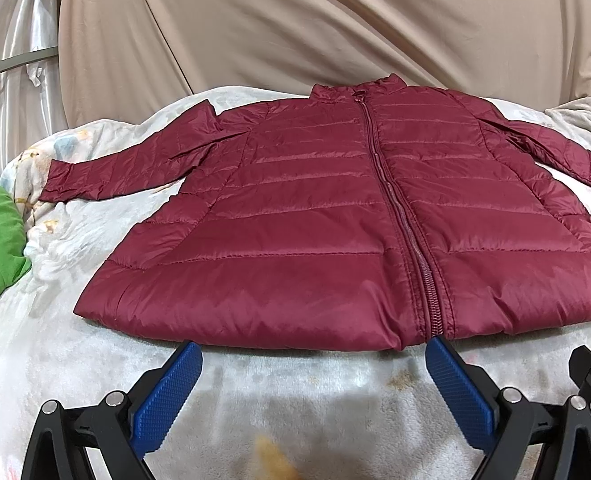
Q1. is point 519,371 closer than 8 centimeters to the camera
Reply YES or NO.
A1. NO

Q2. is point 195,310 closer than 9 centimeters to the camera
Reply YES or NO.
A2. NO

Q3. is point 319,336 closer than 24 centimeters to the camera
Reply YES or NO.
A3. YES

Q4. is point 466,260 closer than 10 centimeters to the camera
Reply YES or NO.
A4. NO

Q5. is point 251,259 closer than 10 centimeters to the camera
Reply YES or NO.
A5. NO

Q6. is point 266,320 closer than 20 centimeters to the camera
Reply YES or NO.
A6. YES

